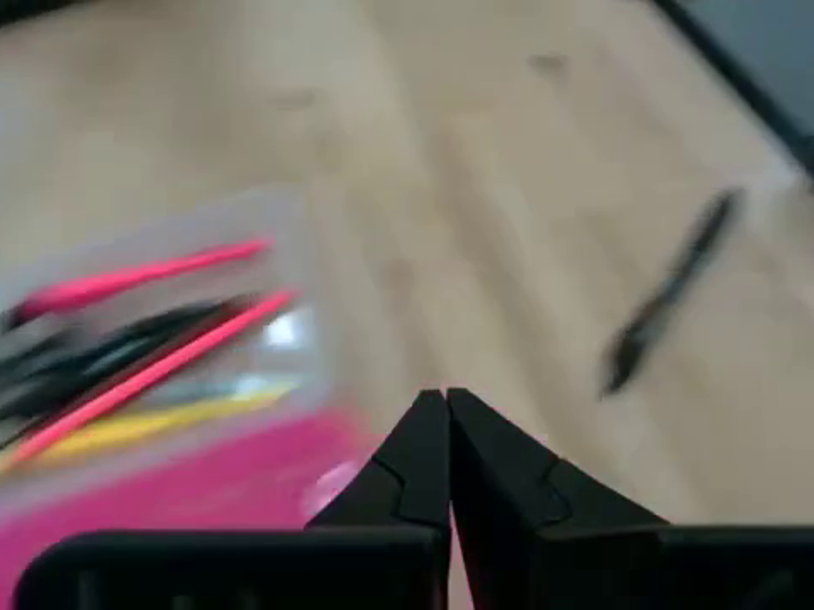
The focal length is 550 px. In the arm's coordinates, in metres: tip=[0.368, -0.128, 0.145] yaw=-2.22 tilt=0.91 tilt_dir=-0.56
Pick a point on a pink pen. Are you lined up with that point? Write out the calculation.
Pink pen: at (70, 295)
Where the gripper would land, going straight down: (456, 536)
Error right in the image: about -0.206 m
Error up in the image: about 0.127 m
Image right, in the arm's axes = (cos(yaw), sin(yaw)) = (cos(-2.22), sin(-2.22)) = (-0.605, -0.797)
Image up, in the arm's axes = (-sin(yaw), cos(yaw)) = (0.797, -0.605)
Move = error right * image right + error up * image up = -0.206 * (-0.605, -0.797) + 0.127 * (0.797, -0.605) = (0.226, 0.087) m
Goal = tip + move = (0.368, -0.128) + (0.226, 0.087) = (0.594, -0.041) m
Length of the move = sqrt(0.226^2 + 0.087^2) = 0.242 m
Lined up (within 0.02 m)? 0.242 >= 0.02, so no
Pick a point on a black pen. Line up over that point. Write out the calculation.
Black pen: at (635, 339)
Where the gripper would land, going straight down: (456, 536)
Error right in the image: about 0.091 m
Error up in the image: about 0.085 m
Image right, in the arm's axes = (cos(yaw), sin(yaw)) = (cos(-2.22), sin(-2.22)) = (-0.605, -0.797)
Image up, in the arm's axes = (-sin(yaw), cos(yaw)) = (0.797, -0.605)
Move = error right * image right + error up * image up = 0.091 * (-0.605, -0.797) + 0.085 * (0.797, -0.605) = (0.013, -0.124) m
Goal = tip + move = (0.368, -0.128) + (0.013, -0.124) = (0.381, -0.252) m
Length of the move = sqrt(0.013^2 + (-0.124)^2) = 0.125 m
Lined up to begin with (within 0.02 m)? 0.125 >= 0.02, so no
